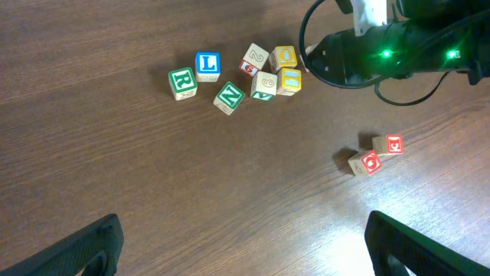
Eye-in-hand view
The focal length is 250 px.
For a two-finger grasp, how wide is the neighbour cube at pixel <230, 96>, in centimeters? 3.1 cm
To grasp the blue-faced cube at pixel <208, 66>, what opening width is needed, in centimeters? 3.1 cm
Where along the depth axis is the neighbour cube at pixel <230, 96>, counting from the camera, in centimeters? 33.4 cm
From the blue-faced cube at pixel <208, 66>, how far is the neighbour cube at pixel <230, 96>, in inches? 2.0 in
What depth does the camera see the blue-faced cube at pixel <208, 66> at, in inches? 13.1 in
